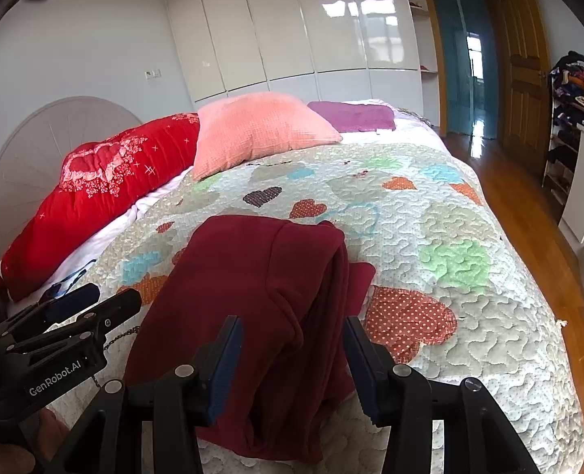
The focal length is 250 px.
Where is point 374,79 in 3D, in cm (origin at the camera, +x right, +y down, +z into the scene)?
(65.2, -127.0, 162.3)

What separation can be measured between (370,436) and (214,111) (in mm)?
826

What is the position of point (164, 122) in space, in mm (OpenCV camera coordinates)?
(-454, -424, 753)

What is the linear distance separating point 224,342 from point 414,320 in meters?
0.183

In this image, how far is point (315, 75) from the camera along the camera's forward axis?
1.705 metres

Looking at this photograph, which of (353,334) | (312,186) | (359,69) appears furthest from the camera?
(359,69)

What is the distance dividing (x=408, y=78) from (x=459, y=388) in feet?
7.147

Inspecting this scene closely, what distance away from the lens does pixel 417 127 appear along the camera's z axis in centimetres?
71.8

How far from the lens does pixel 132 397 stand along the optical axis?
0.183 ft

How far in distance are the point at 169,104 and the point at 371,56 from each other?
1.739m

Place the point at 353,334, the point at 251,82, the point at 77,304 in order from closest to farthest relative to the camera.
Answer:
the point at 353,334 < the point at 77,304 < the point at 251,82

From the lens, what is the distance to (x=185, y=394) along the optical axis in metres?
0.061

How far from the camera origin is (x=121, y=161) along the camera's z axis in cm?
57.8

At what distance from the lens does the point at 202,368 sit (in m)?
0.074

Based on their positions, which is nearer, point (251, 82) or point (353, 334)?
point (353, 334)

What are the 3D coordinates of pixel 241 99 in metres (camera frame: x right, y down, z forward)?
(-0.152, -0.427, 0.679)

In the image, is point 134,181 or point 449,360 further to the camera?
point 134,181

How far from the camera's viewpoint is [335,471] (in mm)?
114

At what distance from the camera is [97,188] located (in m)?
0.512

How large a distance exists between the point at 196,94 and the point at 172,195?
2033 mm

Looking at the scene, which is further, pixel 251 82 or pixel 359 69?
pixel 251 82

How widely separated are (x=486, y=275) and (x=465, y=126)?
121.37 inches

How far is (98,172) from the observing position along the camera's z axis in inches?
20.78
